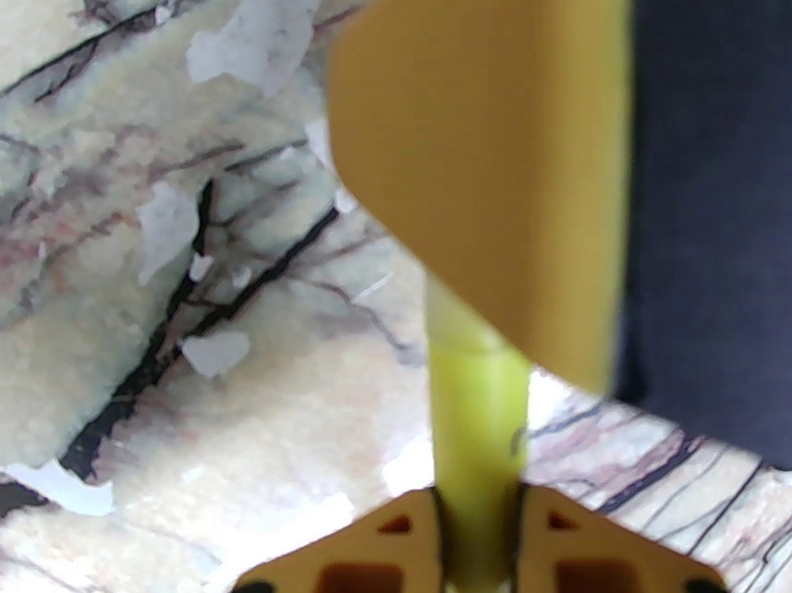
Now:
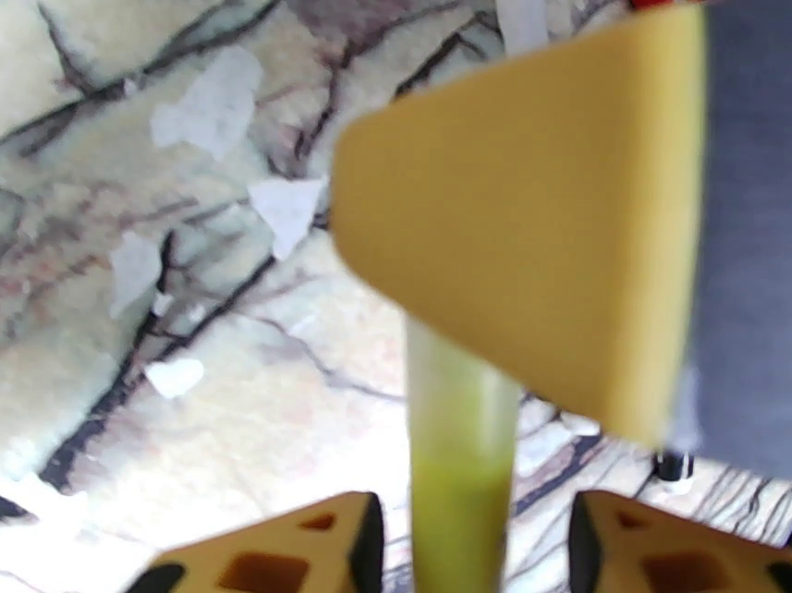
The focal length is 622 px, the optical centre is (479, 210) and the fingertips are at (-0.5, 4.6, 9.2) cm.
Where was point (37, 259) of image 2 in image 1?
[54, 218]
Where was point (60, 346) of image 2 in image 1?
[82, 318]
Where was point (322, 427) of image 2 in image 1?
[392, 411]
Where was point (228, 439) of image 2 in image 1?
[278, 424]
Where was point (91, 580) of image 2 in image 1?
[120, 575]
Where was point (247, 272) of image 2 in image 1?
[303, 228]
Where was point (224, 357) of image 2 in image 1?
[274, 329]
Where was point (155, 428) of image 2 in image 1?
[192, 411]
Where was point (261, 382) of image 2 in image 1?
[319, 359]
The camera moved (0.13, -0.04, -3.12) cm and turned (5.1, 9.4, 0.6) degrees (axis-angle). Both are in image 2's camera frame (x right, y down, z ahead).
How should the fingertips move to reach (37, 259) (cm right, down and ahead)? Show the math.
Same point in image 1: (54, 218)
Lens distortion: too large to triangulate
Estimated depth ~ 12.7 cm
Right of the camera ~ -11.4 cm
Down from the camera ~ 1.3 cm
From the fingertips = (right, down, depth) - fingertips = (-11.4, 1.3, 12.7) - (-0.5, 4.6, 9.2) = (-10.9, -3.3, 3.5) cm
Between the fingers? no
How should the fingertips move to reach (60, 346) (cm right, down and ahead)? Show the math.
Same point in image 1: (82, 318)
Lens distortion: too large to triangulate
Estimated depth ~ 12.8 cm
Right of the camera ~ -10.8 cm
Down from the camera ~ 3.5 cm
From the fingertips = (right, down, depth) - fingertips = (-10.8, 3.5, 12.8) - (-0.5, 4.6, 9.2) = (-10.3, -1.1, 3.6) cm
Between the fingers? no
